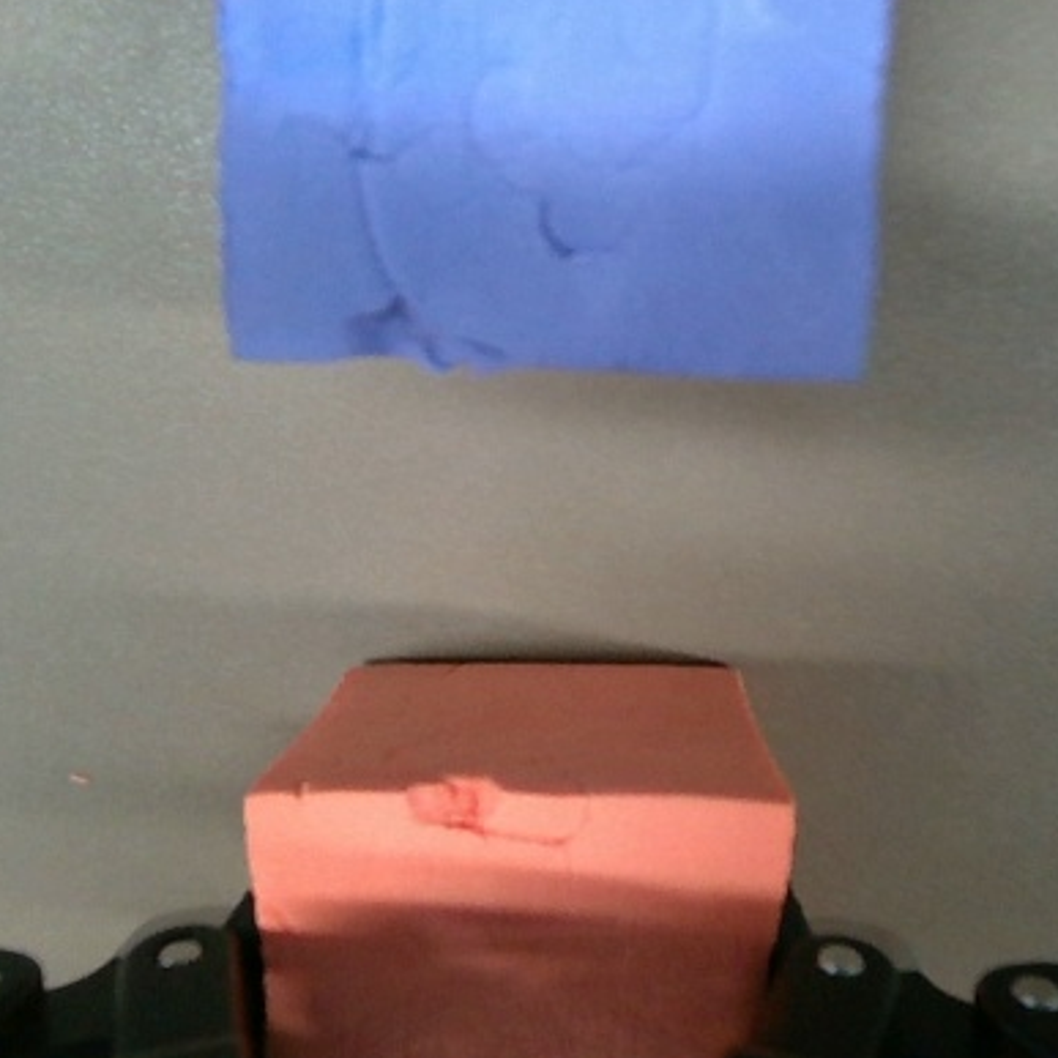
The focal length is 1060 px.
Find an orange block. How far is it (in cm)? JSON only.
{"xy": [523, 862], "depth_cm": 11.8}
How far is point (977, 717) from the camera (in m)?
0.172
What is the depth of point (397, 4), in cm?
9.4
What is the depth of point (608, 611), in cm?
17.1
